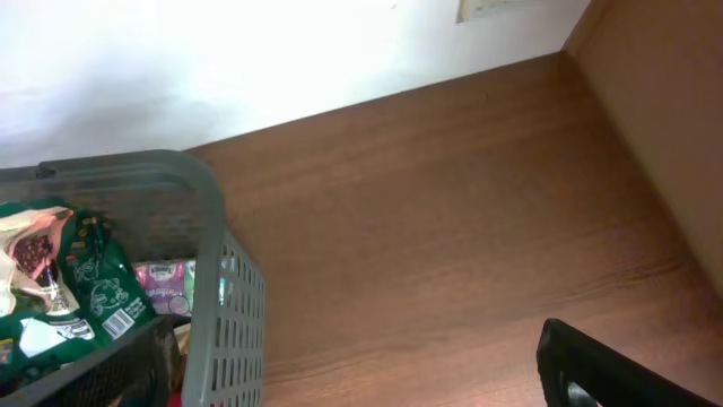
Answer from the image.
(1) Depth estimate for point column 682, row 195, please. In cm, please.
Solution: 52.2 centimetres
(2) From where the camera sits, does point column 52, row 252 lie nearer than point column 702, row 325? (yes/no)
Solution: yes
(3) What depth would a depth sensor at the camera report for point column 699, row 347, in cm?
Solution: 47.7 centimetres
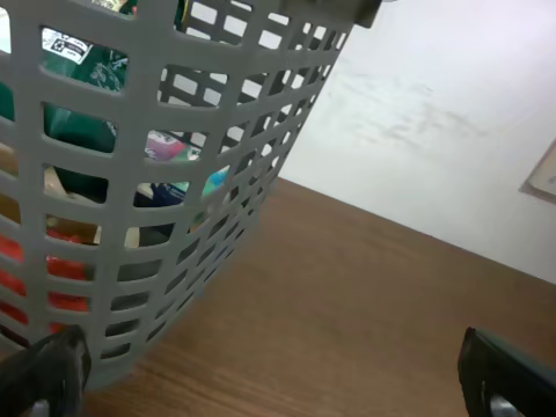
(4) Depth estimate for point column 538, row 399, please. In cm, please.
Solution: 6.7 centimetres
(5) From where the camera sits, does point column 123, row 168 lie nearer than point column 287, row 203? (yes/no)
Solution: yes
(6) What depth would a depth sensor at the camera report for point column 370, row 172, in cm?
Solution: 61.3 centimetres
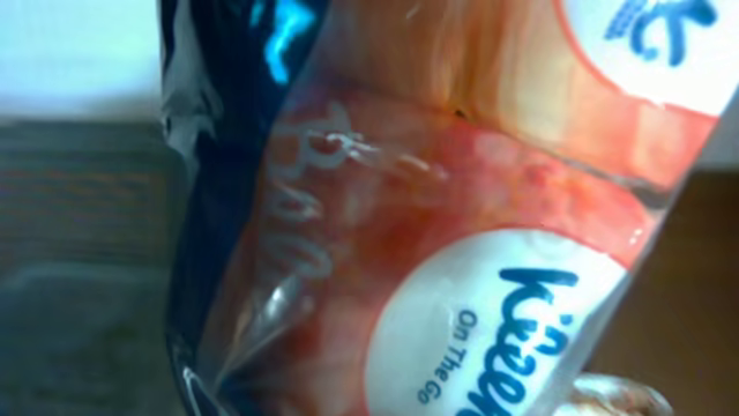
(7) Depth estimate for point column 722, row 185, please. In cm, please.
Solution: 50.0 centimetres
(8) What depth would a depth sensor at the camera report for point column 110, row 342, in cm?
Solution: 41.1 centimetres
